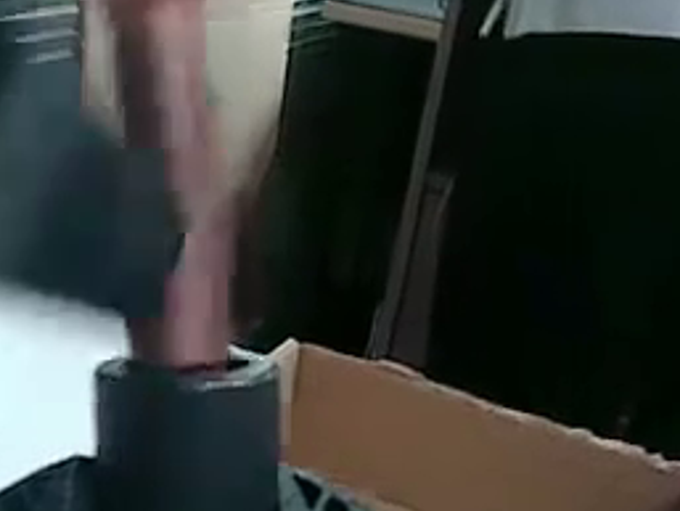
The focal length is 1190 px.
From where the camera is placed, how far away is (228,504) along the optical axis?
13.0cm

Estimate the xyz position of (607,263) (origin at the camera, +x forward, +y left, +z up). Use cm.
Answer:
(88.6, -19.2, -0.6)

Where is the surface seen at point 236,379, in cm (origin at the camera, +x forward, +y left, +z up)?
(12.9, 1.1, -1.4)

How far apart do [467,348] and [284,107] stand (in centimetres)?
62.1

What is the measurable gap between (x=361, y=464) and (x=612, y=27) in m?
0.442

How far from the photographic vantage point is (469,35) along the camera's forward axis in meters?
1.128

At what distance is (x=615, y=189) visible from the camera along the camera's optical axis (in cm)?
85.5

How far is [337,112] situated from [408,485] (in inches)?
51.14

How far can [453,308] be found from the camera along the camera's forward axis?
101.4 centimetres

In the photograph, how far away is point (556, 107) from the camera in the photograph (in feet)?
2.813

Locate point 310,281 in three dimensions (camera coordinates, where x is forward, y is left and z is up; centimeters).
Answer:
(175.0, 4.3, -3.9)

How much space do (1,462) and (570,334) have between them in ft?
1.939

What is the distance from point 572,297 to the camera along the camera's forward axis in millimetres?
914

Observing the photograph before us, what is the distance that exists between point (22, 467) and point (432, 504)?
148 mm

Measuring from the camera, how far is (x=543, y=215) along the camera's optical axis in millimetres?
902

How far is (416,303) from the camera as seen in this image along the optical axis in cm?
123.8

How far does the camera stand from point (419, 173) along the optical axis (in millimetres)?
1199
